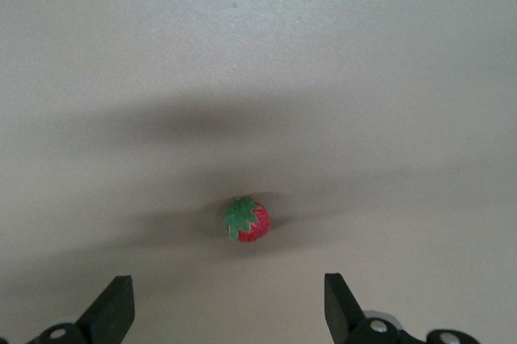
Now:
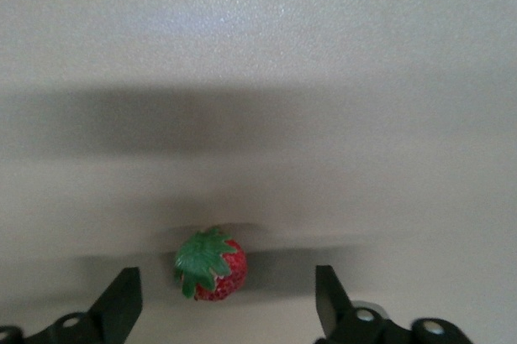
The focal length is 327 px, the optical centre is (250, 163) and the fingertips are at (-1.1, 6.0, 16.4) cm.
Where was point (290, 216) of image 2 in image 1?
[306, 186]
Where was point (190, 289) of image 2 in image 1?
[234, 233]
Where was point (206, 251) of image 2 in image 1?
[242, 210]
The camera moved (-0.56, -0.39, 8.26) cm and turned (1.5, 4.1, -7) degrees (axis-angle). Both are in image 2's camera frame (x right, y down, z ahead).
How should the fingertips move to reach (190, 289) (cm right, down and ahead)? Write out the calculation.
In image 1: (234, 233)
Lens distortion: small
With the camera's turn undone = (234, 233) rotated by (-1.5, -4.1, 7) degrees = (201, 239)
Shift in y = 239 - 289 = -50 px
Pixels from centre = 239 - 163 = 76 px
Depth = (focal length · move down - pixels from centre · move ahead) / shift = (327 · (-0.39) - 76 · 8.26) / (-50) = (-127.53 - 627.76) / (-50) = -755.29 / (-50) = 15.1 cm
Right of the camera = (x - centre x) · depth / focal length = (190 - 250) · 15.1 / 327 = -2.8 cm
Down from the camera = (y - centre y) · depth / focal length = (289 - 163) · 15.1 / 327 = 5.8 cm
From the fingertips = (right, down, depth) - fingertips = (-2.8, 5.8, 15.1) - (-1.1, 6.0, 16.4) = (-1.7, -0.2, -1.3) cm
Is that point where the fingertips would close? yes
